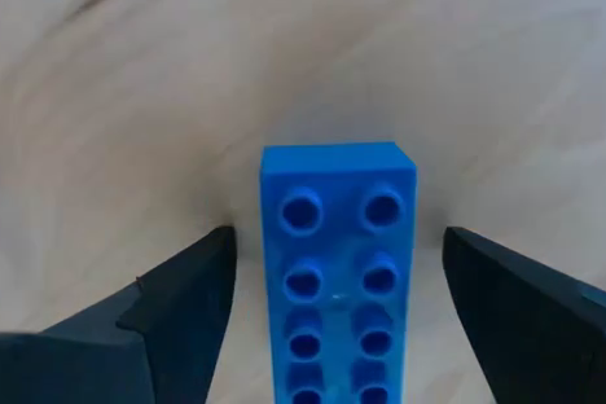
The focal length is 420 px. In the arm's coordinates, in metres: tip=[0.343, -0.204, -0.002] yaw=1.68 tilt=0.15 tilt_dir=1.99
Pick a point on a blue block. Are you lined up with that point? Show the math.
Blue block: at (338, 277)
Spot straight below the gripper: (334, 247)
Offset right in the image ≈ -0.004 m
Offset up in the image ≈ 0.002 m
Image right, in the arm's axes = (cos(yaw), sin(yaw)) = (cos(1.68), sin(1.68)) = (-0.109, 0.994)
Image up, in the arm's axes = (-sin(yaw), cos(yaw)) = (-0.994, -0.109)
Move = offset right × image right + offset up × image up = -0.004 × (-0.109, 0.994) + 0.002 × (-0.994, -0.109) = (-0.002, -0.004) m
Target = tip + move = (0.343, -0.204) + (-0.002, -0.004) = (0.341, -0.208) m
Length of the move = √((-0.002)² + (-0.004)²) = 0.004 m
Lined up (within 0.02 m)? 0.004 < 0.02, so yes
